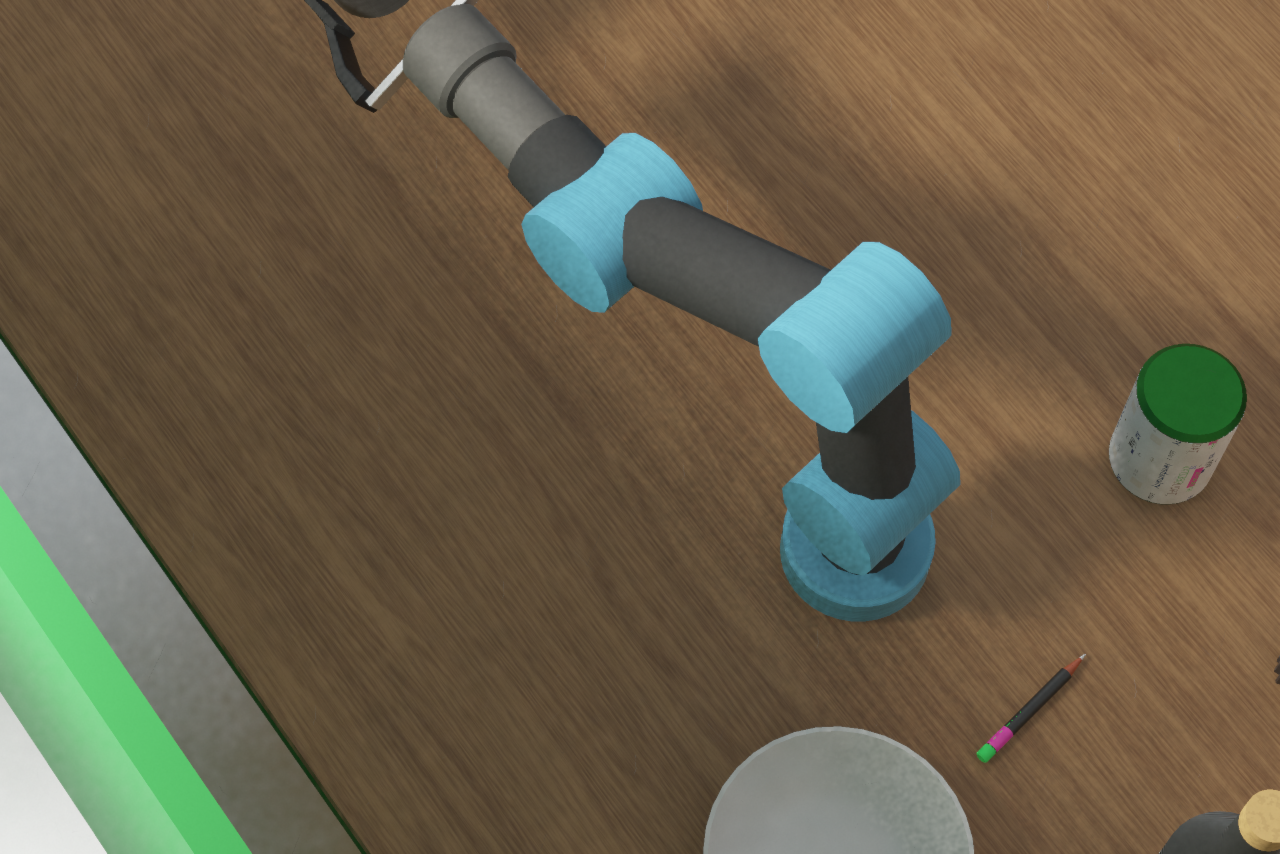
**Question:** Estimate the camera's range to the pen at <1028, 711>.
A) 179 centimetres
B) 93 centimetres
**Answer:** A

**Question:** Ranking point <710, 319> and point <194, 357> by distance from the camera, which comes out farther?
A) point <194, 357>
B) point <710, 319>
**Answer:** A

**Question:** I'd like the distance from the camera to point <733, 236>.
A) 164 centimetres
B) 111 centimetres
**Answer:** A

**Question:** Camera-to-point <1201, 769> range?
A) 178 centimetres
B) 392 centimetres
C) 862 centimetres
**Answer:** A

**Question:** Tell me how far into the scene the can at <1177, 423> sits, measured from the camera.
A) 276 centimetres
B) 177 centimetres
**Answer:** B

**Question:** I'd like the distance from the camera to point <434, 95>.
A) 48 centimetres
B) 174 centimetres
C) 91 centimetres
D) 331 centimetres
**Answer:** B

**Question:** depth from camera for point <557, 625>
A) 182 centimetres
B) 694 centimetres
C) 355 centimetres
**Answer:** A

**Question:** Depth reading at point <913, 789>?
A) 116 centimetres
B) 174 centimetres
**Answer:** B

